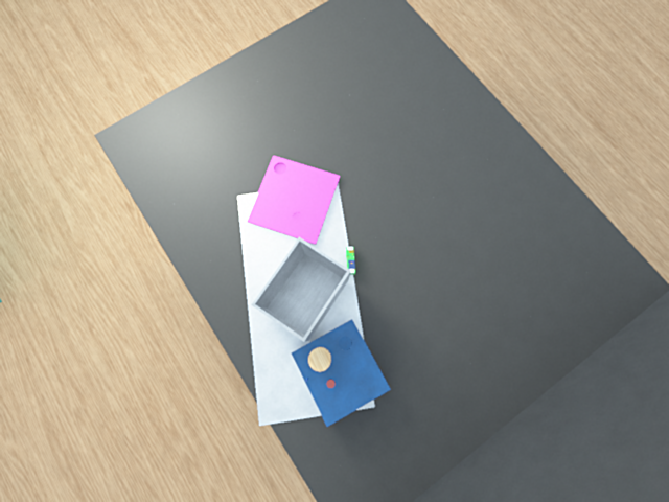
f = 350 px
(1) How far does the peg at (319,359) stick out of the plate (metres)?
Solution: 0.034
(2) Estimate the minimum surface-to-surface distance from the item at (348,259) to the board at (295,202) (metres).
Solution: 0.084
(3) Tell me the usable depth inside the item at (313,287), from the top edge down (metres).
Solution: 0.147
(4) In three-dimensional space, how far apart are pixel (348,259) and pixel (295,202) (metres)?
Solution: 0.231
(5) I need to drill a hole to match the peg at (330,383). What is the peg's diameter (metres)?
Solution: 0.020
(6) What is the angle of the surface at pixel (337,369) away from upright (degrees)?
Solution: 90
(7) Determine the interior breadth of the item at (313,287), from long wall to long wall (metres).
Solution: 0.136
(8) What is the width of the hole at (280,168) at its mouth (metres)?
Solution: 0.037
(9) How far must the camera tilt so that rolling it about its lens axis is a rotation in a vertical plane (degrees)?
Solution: 77
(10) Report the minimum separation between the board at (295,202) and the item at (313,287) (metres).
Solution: 0.028
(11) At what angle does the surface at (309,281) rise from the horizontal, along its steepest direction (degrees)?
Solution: 0
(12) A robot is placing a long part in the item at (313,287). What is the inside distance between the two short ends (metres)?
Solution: 0.182
